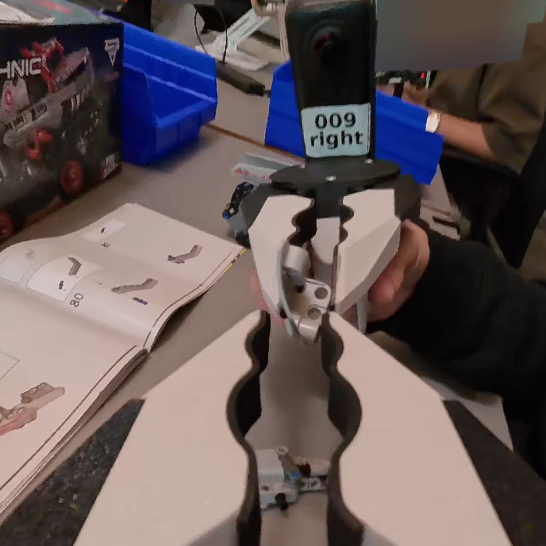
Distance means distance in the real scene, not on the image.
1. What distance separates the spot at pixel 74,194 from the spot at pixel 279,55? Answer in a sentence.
It's about 137.8 cm.
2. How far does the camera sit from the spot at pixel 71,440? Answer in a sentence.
That's 23.0 cm.
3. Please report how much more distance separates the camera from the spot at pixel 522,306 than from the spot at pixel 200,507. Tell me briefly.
27.6 cm.
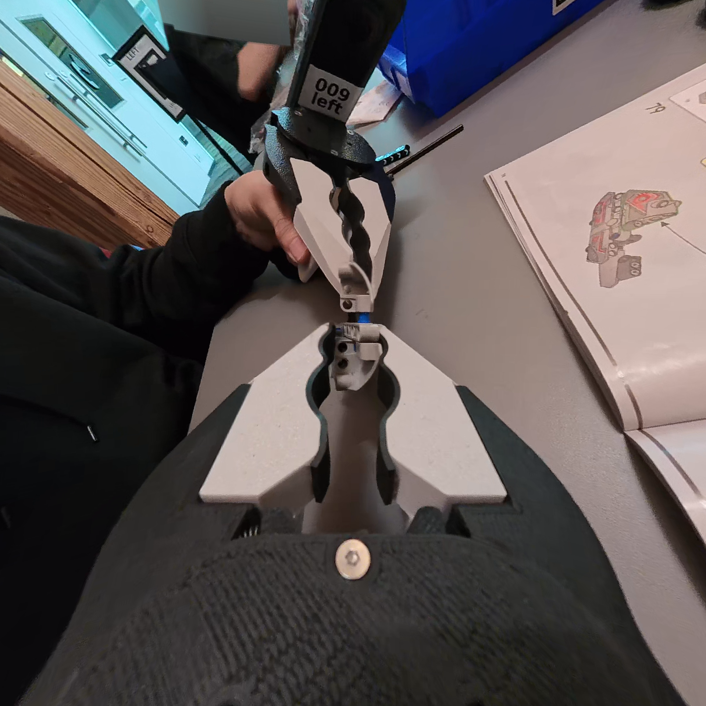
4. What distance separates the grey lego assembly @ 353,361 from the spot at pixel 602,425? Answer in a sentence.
It's about 10.3 cm.
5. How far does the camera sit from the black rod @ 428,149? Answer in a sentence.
That's 28.2 cm.
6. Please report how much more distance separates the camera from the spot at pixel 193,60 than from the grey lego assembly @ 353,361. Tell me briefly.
76.4 cm.
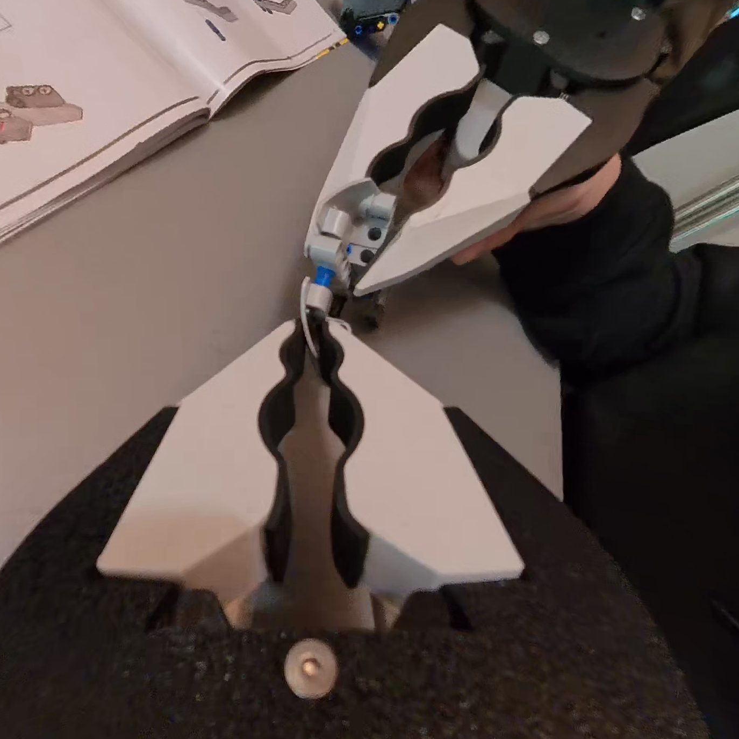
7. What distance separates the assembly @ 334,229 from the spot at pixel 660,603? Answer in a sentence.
It's about 24.8 cm.
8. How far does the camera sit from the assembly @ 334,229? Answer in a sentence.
That's 13.4 cm.
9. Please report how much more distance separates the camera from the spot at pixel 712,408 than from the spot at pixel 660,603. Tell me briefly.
4.9 cm.
